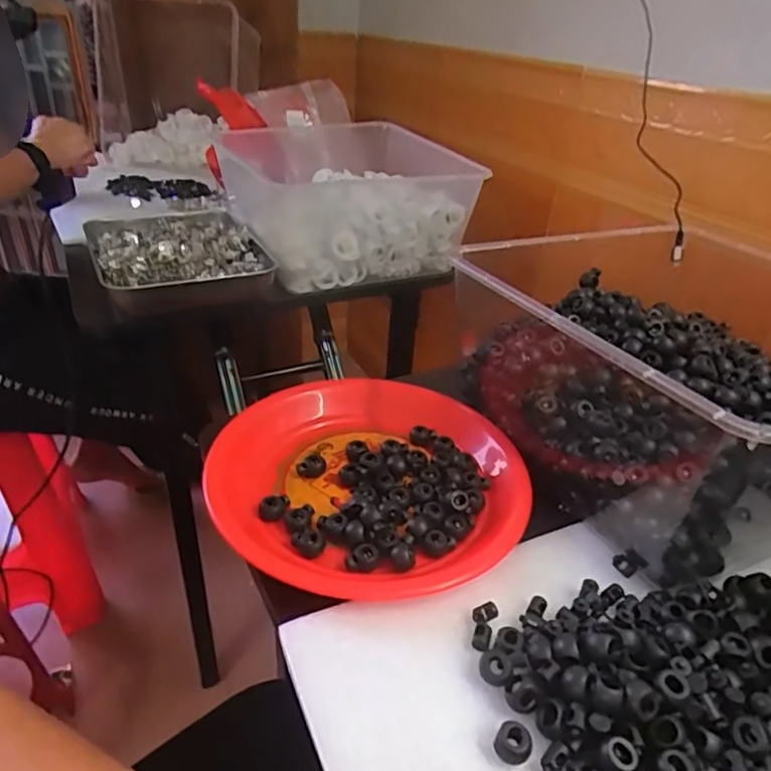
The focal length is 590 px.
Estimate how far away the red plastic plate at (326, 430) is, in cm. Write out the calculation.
Edge pixels: (202, 489), (532, 489)
Actual size: about 24.8 cm
Size in pixels = 532 - 202 = 330 px
Distance from the camera = focal length * actual size / size in pixels = 590 * 24.8 / 330 = 44.3 cm
